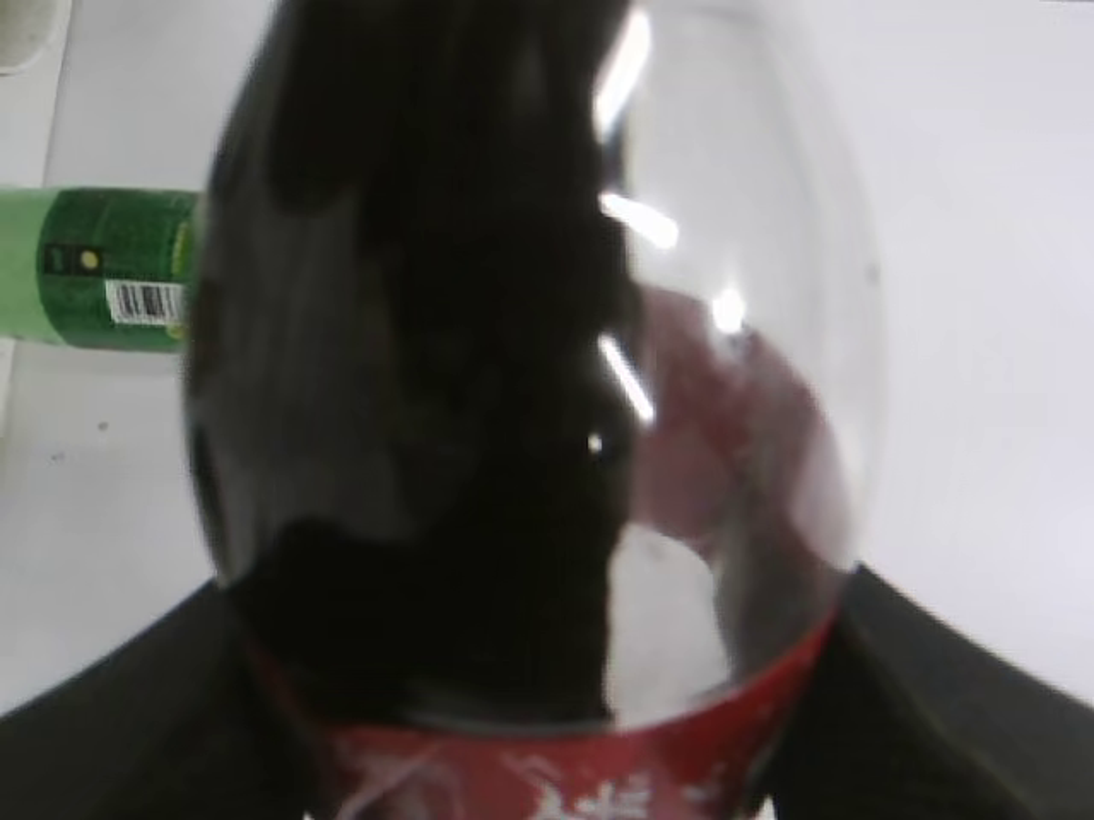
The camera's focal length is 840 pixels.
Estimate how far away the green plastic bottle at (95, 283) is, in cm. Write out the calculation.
True span ≈ 5.5 cm
Endpoints: (93, 347), (99, 188)
Apparent span = sqrt((99 - 93)^2 + (347 - 188)^2) = 159 px
Depth = focal length * true span / apparent span = 840 * 5.5 / 159 = 29.1 cm
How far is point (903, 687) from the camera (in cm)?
7.2
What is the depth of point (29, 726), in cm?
6.7
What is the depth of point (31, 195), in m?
0.299
